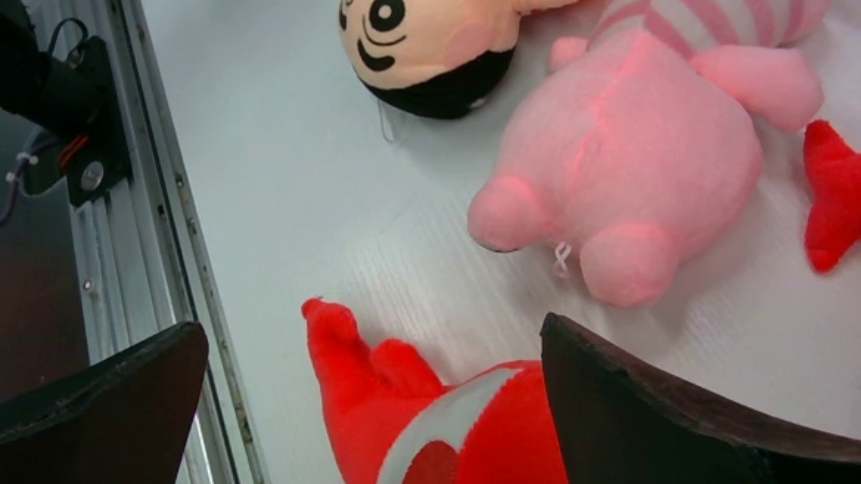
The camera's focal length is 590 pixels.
### If a push sent the red shark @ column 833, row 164 sliding toward the pink animal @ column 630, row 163, which direction would it head from the camera's viewpoint, left or right?
A: right
B: left
B: left

### Suppose the pink animal moved straight down the image without any sideways drift. Would it end up in the left half of the frame?
A: yes
B: no
B: no

### If the gripper must avoid moving toward the red shark, should it shift right or left in the camera image?
A: left
B: right
A: left

